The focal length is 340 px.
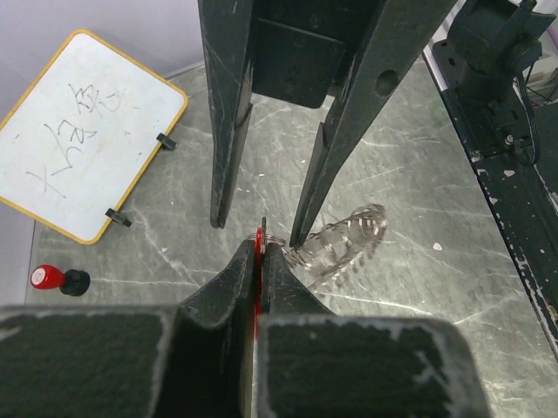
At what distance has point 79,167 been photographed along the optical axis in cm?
53.5

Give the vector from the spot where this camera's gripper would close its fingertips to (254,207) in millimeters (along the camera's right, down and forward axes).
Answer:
(-37, -24, 356)

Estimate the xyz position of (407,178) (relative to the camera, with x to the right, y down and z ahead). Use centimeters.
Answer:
(17.3, -4.3, 45.4)

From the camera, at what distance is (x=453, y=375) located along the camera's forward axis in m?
0.031

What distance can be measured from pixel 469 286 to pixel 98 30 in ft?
2.341

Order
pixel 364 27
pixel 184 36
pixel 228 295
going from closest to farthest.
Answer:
pixel 228 295 → pixel 364 27 → pixel 184 36

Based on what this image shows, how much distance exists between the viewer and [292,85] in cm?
16.9

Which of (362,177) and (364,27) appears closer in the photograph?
(364,27)

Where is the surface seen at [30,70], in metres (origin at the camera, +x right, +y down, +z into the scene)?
(-0.482, -0.275, 0.657)

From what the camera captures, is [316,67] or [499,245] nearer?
[316,67]

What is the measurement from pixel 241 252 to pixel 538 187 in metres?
0.426

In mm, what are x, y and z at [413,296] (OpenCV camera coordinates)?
(161, 101, 404)

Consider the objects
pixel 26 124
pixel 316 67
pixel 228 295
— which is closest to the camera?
pixel 228 295

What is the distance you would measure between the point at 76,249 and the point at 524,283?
64.6 centimetres

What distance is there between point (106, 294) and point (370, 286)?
1.296 feet

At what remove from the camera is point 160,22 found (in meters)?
0.607

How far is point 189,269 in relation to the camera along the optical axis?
50.0 cm

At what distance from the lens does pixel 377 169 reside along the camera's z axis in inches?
18.54

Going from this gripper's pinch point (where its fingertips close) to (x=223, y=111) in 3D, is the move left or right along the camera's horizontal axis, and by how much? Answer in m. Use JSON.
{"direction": "left", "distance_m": 0.022}

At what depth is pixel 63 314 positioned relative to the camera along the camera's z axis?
0.036m

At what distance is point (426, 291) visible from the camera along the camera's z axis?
1.318 feet

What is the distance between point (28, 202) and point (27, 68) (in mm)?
314

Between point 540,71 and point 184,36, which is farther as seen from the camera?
point 184,36

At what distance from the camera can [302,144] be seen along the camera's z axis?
519 mm

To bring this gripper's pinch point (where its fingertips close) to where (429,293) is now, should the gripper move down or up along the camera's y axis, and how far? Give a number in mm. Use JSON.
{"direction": "down", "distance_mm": 78}

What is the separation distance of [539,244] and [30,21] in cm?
82.4

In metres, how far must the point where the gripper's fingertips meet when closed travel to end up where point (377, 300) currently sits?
0.303
